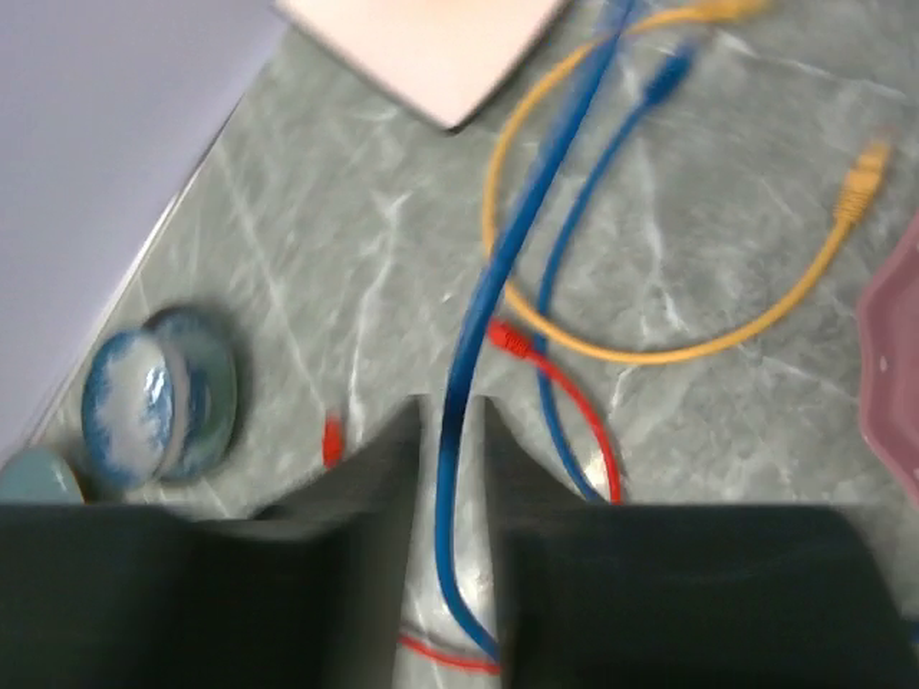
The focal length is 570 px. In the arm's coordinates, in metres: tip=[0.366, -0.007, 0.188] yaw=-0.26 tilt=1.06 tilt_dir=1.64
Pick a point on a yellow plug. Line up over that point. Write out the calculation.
Yellow plug: at (866, 175)
Going straight down, the gripper lands at: (633, 403)
Offset right in the image ≈ 0.109 m
Offset up in the image ≈ 0.101 m
Image right, in the arm's axes = (cos(yaw), sin(yaw)) = (cos(-0.26), sin(-0.26)) = (0.966, -0.257)
Image up, in the arm's axes = (-sin(yaw), cos(yaw)) = (0.257, 0.966)
Move = offset right * image right + offset up * image up = 0.109 * (0.966, -0.257) + 0.101 * (0.257, 0.966) = (0.131, 0.070) m
Target = tip + move = (0.366, -0.007) + (0.131, 0.070) = (0.497, 0.063) m
Length of the move = sqrt(0.131^2 + 0.070^2) = 0.149 m
Lined up before the move (within 0.02 m)? 0.149 >= 0.02, so no
